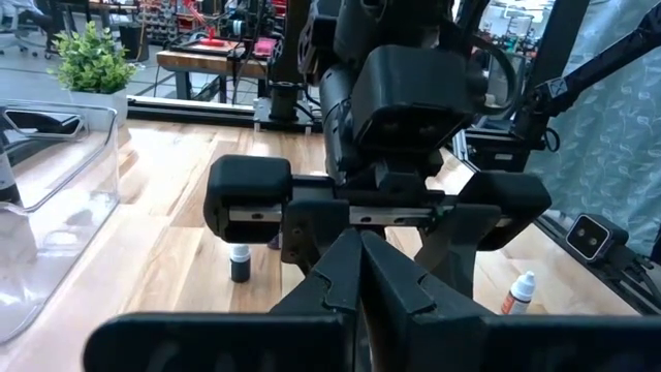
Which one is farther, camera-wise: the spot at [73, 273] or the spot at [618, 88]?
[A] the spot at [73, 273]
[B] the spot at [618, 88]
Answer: B
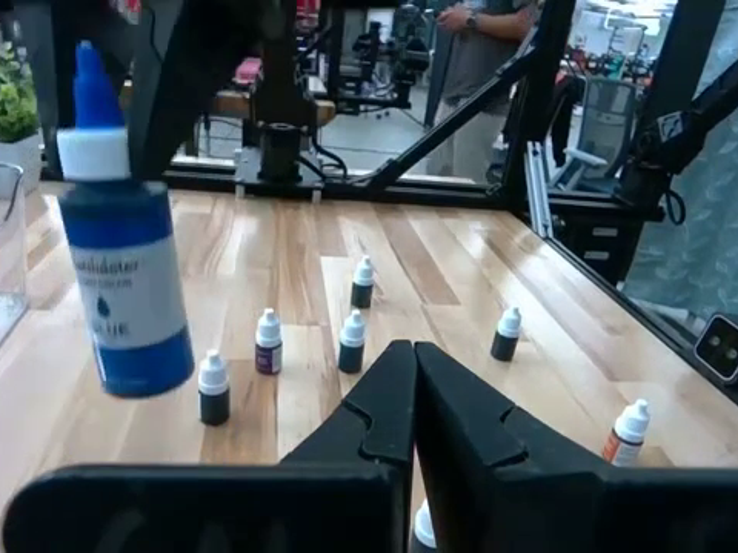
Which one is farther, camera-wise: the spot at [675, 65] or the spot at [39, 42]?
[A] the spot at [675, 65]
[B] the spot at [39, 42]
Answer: A
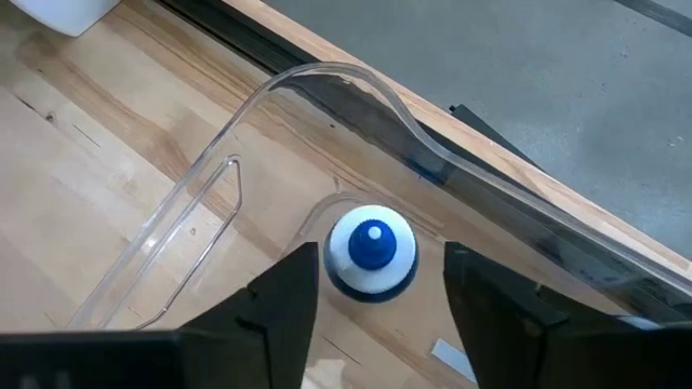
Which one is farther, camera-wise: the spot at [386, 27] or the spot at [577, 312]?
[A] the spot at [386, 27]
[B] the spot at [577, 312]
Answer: A
